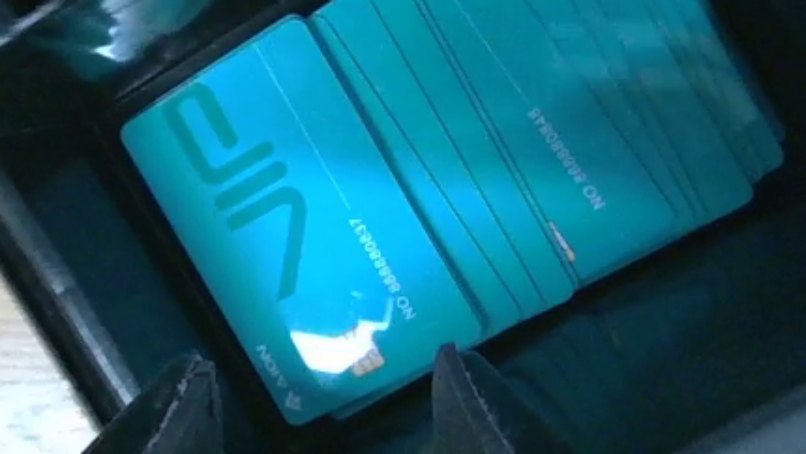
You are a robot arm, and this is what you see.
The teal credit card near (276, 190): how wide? Approx. 52 mm.
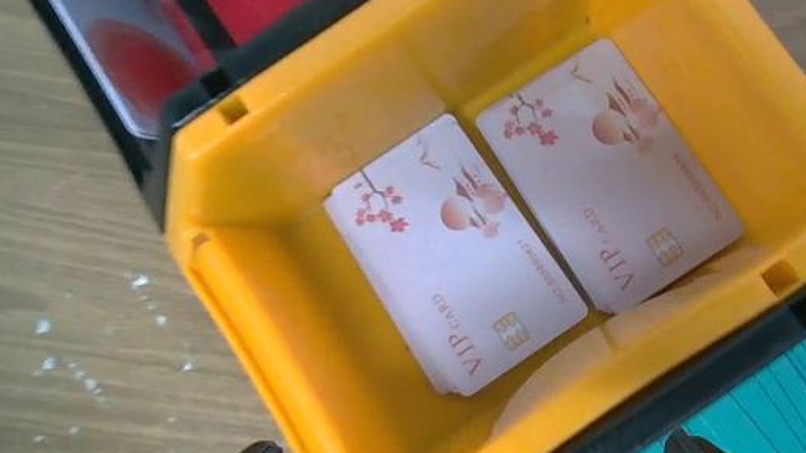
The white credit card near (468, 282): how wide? Approx. 59 mm.
